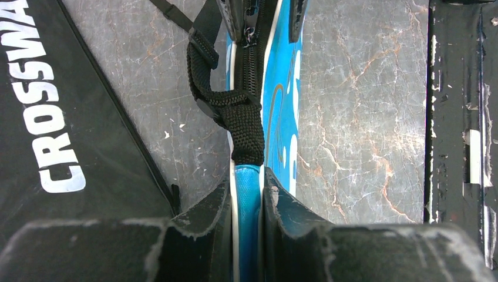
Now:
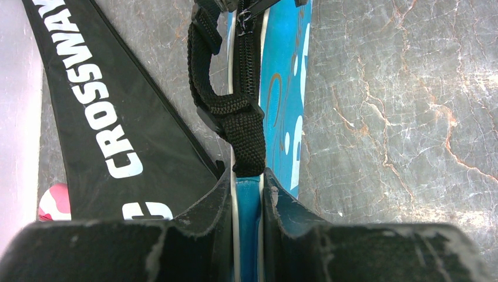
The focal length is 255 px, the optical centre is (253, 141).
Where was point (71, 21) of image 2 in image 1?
[27, 13]
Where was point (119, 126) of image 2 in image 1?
[65, 135]
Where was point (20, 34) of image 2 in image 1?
out of view
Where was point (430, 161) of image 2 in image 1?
[371, 205]
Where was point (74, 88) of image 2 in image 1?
[15, 84]
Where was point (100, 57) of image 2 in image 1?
[56, 57]
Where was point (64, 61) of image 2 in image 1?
[9, 53]
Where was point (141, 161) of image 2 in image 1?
[84, 176]
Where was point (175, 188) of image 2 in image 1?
[121, 210]
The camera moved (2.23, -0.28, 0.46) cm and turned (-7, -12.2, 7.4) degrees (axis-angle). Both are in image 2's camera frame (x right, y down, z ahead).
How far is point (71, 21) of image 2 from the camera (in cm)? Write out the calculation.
Same point in image 1: (27, 13)
Lens distortion: small
Corrected for the turn = (27, 13) rotated by (7, 12.2, -7.4) degrees = (86, 20)
Shift in x = 86 − 71 = 15 px
Pixels from centre = 86 − 253 = -167 px
Depth = (focal length × move right − pixels from centre × move ahead) / shift = (255 × 2.23 − (-167) × 0.46) / 15 = (568.65 − (-76.82)) / 15 = 645.47 / 15 = 43.0 cm
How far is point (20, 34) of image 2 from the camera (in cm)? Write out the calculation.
Same point in image 1: out of view, so can't triangulate
Depth by eye ≈ 47.1 cm
